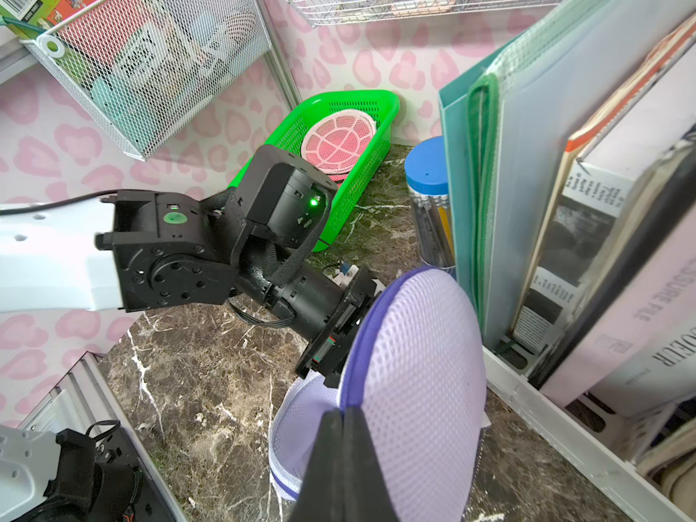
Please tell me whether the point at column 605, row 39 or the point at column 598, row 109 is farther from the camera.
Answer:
the point at column 598, row 109
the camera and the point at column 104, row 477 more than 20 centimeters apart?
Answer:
yes
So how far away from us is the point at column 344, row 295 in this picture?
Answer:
~25.1 centimeters
